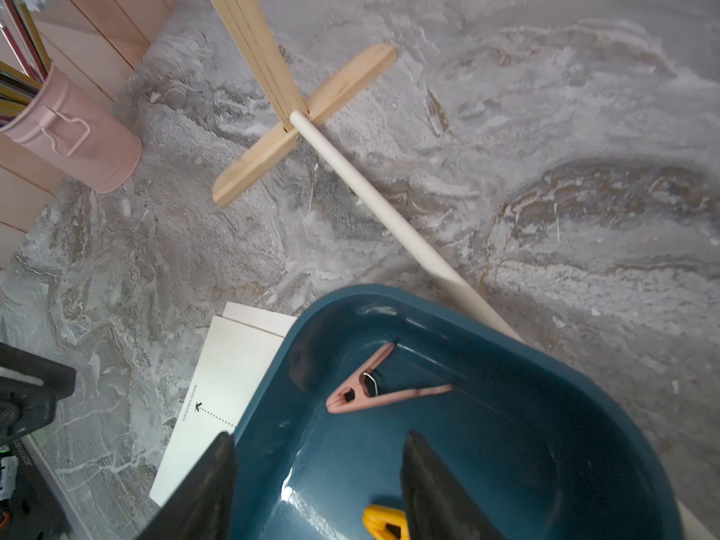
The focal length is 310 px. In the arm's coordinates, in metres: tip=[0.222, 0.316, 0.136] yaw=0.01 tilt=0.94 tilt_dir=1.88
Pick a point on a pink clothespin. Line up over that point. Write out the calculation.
Pink clothespin: at (373, 388)
Where the gripper would land: (392, 435)
Gap right in the image ≈ -0.011 m
Gap up in the image ≈ 0.026 m
Image right, in the arm's axes = (cos(yaw), sin(yaw)) = (cos(0.01), sin(0.01)) = (1.000, 0.010)
Image up, in the arm's axes = (-sin(yaw), cos(yaw)) = (-0.010, 1.000)
Move = gap right * image right + gap up * image up = -0.011 * (1.000, 0.010) + 0.026 * (-0.010, 1.000) = (-0.011, 0.026) m
New position = tip + move = (0.222, 0.316) + (-0.011, 0.026) = (0.211, 0.342) m
Length of the move = sqrt((-0.011)^2 + 0.026^2) = 0.028 m
Lined up before the move (within 0.02 m)? 0.028 >= 0.02, so no
